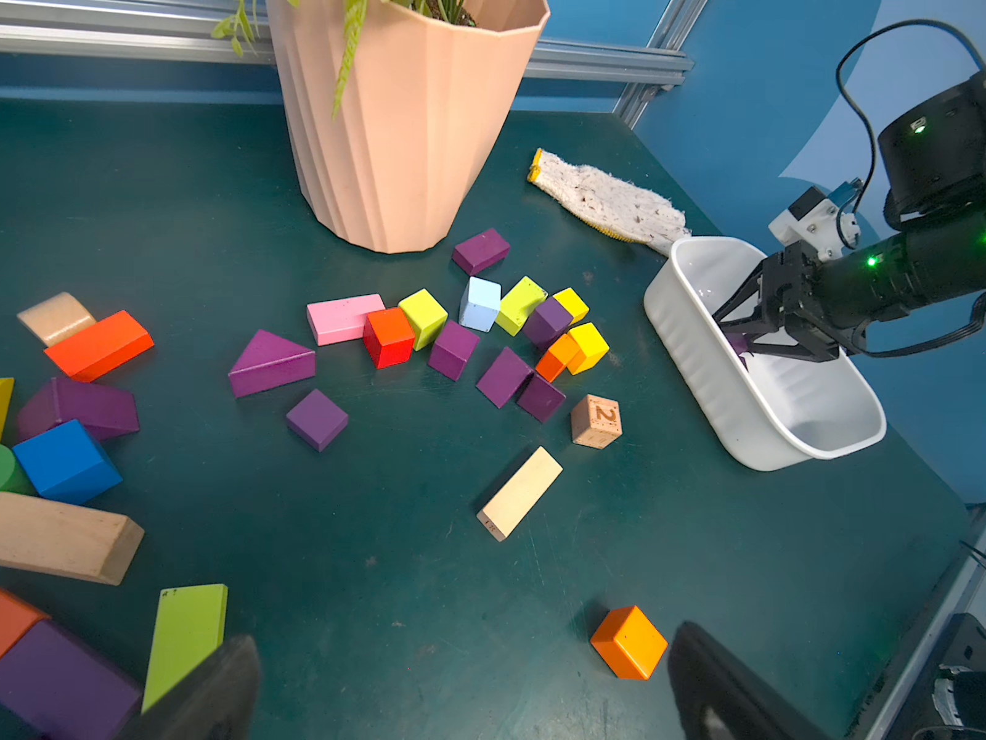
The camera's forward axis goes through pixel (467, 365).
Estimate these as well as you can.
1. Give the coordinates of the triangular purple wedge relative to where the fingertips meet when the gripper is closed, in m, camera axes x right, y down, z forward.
[-0.129, -0.074, 0.182]
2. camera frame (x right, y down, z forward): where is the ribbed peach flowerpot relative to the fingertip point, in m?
[-0.039, -0.225, 0.186]
